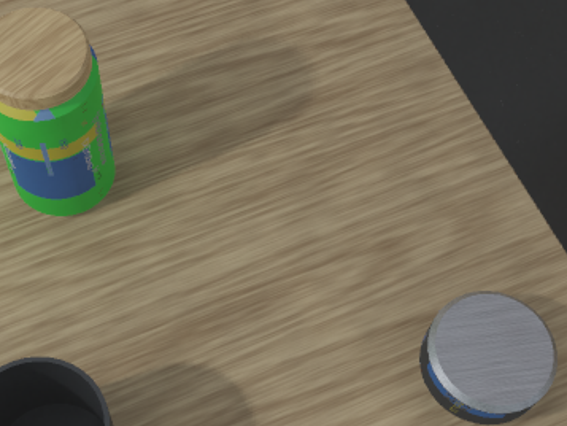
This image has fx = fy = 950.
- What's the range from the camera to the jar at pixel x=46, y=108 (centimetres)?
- 56.6cm from the camera.
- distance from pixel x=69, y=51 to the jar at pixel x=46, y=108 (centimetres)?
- Looks like 3.7cm.
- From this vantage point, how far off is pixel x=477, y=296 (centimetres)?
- Depth: 63.8cm.
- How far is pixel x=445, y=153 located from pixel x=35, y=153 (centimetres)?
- It's about 30.8cm.
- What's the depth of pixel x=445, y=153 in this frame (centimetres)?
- 73.1cm, roughly.
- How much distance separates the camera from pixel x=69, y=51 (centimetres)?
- The camera is 57.1cm from pixel x=69, y=51.
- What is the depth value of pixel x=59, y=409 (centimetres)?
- 61.0cm or so.
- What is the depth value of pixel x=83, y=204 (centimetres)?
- Depth: 67.0cm.
